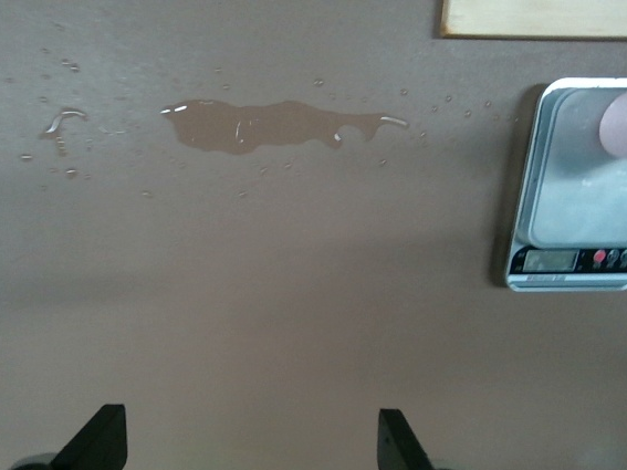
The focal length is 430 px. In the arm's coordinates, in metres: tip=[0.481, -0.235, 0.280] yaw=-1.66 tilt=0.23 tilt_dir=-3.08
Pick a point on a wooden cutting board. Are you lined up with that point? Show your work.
Wooden cutting board: at (483, 19)
Going straight down, the gripper lands at: (259, 242)
Offset right in the image ≈ 0.198 m
Offset up in the image ≈ 0.196 m
Image right, in the arm's axes = (cos(yaw), sin(yaw)) = (cos(-1.66), sin(-1.66)) = (-0.089, -0.996)
Image up, in the arm's axes = (-sin(yaw), cos(yaw)) = (0.996, -0.089)
Move = offset right * image right + offset up * image up = 0.198 * (-0.089, -0.996) + 0.196 * (0.996, -0.089) = (0.178, -0.215) m
New position = tip + move = (0.481, -0.235) + (0.178, -0.215) = (0.659, -0.450) m
Distance to move = sqrt(0.178^2 + (-0.215)^2) = 0.279 m
Lined up (within 0.02 m)? 0.279 >= 0.02, so no
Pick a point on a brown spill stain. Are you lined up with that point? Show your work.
Brown spill stain: at (208, 124)
Going straight down, the gripper lands at: (259, 242)
Offset right in the image ≈ -0.042 m
Offset up in the image ≈ 0.116 m
Image right, in the arm's axes = (cos(yaw), sin(yaw)) = (cos(-1.66), sin(-1.66)) = (-0.089, -0.996)
Image up, in the arm's axes = (-sin(yaw), cos(yaw)) = (0.996, -0.089)
Move = offset right * image right + offset up * image up = -0.042 * (-0.089, -0.996) + 0.116 * (0.996, -0.089) = (0.119, 0.032) m
New position = tip + move = (0.481, -0.235) + (0.119, 0.032) = (0.600, -0.203) m
Distance to move = sqrt(0.119^2 + 0.032^2) = 0.123 m
Lined up (within 0.02 m)? 0.123 >= 0.02, so no
